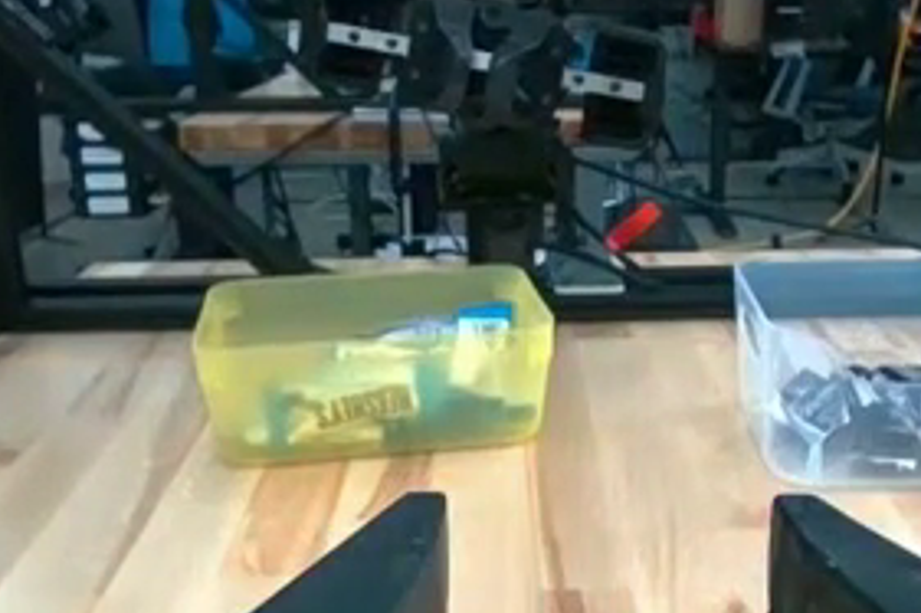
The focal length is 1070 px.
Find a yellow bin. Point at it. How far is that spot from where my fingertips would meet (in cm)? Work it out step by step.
Where the fingertips would meet: pixel (634, 557), depth ≈ 10.9 cm
Yellow bin: pixel (358, 365), depth ≈ 54.8 cm
Forward = object depth - fingertip depth = 54.8 - 10.9 = 43.9 cm
Right of the fingertips ≈ -9.9 cm
Down from the fingertips ≈ -2.4 cm
Straight-line distance = √(forward² + right² + down²) = √(43.9² + (-9.9)² + (-2.4)²) = 45.1 cm
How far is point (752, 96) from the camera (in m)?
3.748
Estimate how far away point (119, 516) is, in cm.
50.2
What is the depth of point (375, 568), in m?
0.086
